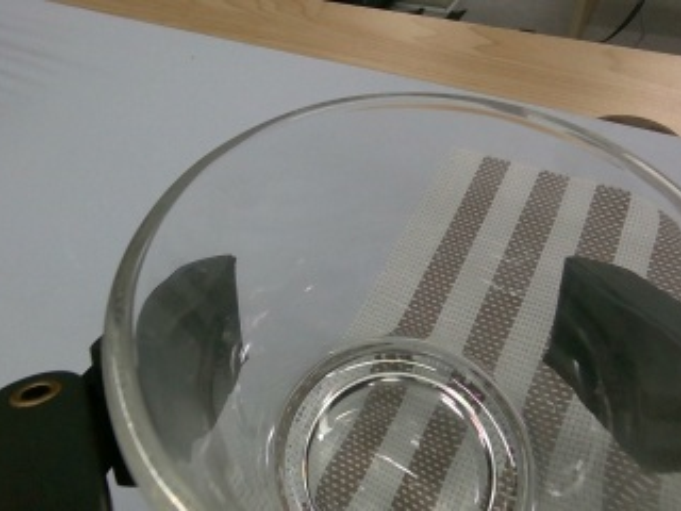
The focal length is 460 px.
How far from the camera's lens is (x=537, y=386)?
11.2cm

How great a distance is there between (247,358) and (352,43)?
237 mm

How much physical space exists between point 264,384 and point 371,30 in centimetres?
25.5

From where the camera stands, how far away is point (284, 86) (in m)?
0.241

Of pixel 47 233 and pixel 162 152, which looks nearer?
pixel 47 233

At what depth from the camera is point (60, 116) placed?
0.835ft

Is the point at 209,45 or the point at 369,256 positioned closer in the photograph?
the point at 369,256

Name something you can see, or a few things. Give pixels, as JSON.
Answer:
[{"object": "clear glass", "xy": [441, 320]}]

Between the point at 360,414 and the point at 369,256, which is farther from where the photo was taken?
the point at 369,256

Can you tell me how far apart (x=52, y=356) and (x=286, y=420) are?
9.7cm

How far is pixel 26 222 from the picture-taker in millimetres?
208

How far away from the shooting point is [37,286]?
18.4 cm

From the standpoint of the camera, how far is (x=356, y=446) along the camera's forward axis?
0.366 ft

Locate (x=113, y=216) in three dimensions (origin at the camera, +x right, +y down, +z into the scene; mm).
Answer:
(-97, -17, 202)

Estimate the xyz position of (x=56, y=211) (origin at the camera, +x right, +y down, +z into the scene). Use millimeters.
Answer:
(-125, -19, 209)

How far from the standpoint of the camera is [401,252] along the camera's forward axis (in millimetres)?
154

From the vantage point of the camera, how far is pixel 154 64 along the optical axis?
0.273m

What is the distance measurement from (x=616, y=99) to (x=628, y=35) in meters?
1.469
